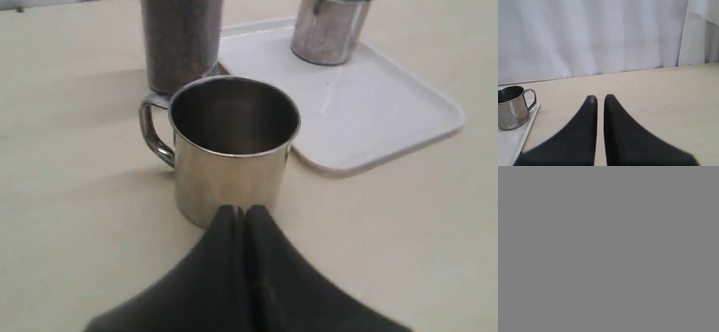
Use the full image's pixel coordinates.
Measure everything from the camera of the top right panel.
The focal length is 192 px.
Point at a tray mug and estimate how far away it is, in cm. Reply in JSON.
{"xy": [508, 110], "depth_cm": 44.6}
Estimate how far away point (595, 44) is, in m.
0.672
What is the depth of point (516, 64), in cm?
68.9
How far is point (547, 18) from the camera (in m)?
0.628
